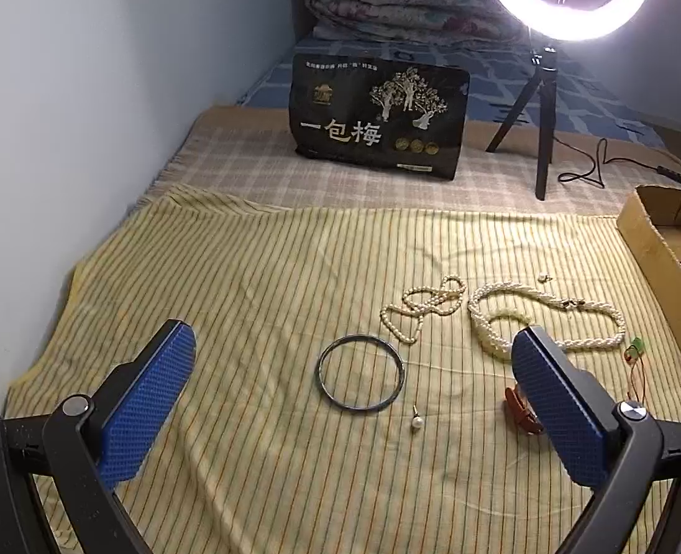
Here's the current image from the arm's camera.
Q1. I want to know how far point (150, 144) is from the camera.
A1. Close to 18.5 inches.

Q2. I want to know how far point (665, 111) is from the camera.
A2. Close to 54.3 inches.

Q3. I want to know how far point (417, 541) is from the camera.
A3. Close to 8.5 inches.

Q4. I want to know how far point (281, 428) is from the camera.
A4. Close to 10.9 inches.

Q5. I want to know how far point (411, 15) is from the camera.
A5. Close to 37.6 inches.

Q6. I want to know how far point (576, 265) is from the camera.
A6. Close to 14.8 inches.

